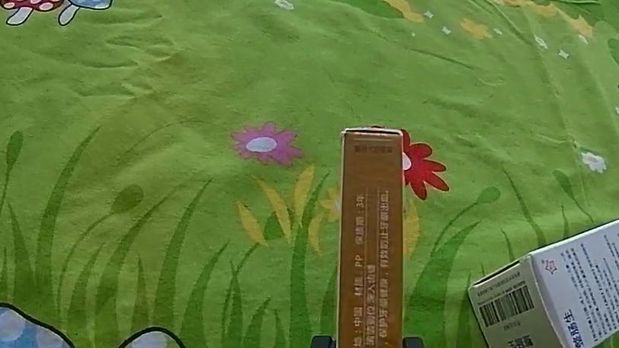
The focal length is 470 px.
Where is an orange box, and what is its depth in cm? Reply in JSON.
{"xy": [369, 286], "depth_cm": 10.7}
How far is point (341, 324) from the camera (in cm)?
10.4
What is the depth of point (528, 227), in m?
0.208
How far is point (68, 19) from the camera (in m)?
0.171
